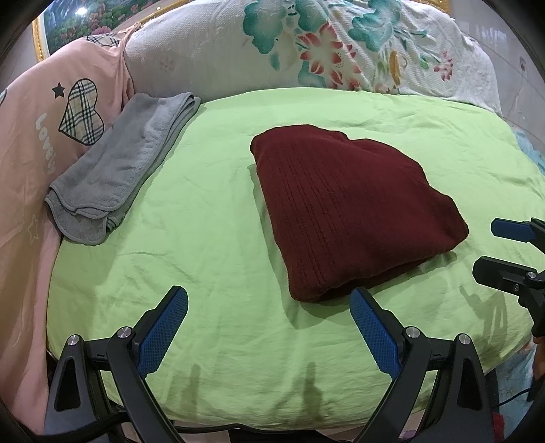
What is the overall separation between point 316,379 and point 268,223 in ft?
0.631

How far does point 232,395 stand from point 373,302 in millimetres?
163

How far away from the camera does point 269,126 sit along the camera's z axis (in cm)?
42.7

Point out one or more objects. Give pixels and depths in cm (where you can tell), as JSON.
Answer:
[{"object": "floral quilt", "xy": [340, 50]}, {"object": "dark red ribbed sweater", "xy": [343, 208], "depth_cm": 18.5}, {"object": "folded grey towel", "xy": [122, 167], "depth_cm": 35.9}, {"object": "pink heart-print cover", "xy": [38, 136]}, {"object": "green sheet", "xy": [204, 238], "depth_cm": 27.3}]

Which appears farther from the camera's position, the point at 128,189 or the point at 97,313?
the point at 128,189

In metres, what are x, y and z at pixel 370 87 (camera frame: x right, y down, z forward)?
(0.317, -0.440, 0.488)

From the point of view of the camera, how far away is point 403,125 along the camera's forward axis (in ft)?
1.296

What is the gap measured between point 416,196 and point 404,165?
59mm

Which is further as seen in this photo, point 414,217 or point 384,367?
point 414,217

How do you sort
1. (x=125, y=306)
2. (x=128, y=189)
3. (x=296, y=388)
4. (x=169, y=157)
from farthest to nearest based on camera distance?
(x=169, y=157) → (x=128, y=189) → (x=125, y=306) → (x=296, y=388)

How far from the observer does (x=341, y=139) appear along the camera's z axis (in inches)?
11.78

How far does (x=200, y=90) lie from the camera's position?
523 millimetres

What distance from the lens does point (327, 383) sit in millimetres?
150

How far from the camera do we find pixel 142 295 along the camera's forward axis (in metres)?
0.228

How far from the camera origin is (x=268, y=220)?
0.908 ft

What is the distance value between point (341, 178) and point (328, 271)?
0.100 metres

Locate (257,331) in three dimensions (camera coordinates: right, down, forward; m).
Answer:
(-0.010, 0.100, 0.191)

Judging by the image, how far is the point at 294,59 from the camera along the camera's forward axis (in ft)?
1.487
